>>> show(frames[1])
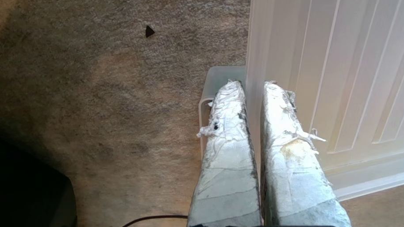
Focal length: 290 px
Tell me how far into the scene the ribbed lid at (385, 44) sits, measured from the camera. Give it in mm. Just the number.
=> 199
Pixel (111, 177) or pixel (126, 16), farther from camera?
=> pixel (111, 177)
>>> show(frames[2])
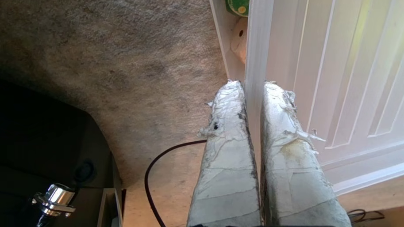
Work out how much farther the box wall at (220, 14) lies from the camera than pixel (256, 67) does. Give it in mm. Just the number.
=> 157
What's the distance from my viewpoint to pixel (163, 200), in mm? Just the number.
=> 862
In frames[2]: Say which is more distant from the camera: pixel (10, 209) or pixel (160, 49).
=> pixel (160, 49)
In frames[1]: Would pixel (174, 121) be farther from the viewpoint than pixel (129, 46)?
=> yes
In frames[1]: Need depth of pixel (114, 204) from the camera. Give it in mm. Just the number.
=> 612
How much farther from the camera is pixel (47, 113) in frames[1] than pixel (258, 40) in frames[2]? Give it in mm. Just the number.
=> 337
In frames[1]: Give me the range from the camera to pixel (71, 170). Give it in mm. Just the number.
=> 535
